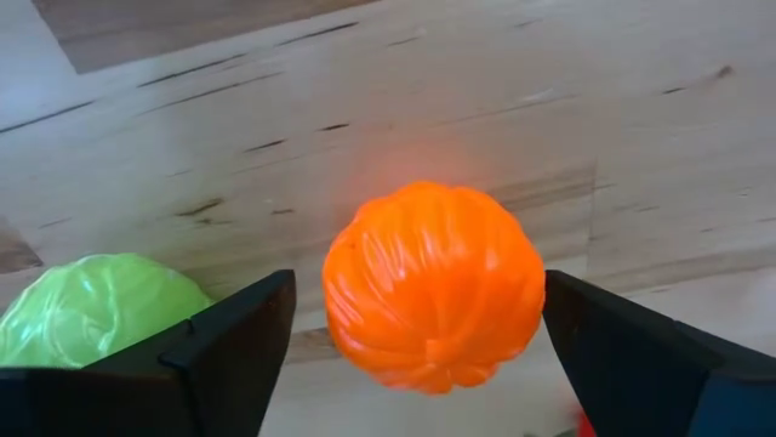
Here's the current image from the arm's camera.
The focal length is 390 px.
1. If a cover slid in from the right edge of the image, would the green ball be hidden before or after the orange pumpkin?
after
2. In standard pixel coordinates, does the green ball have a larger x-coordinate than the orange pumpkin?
no
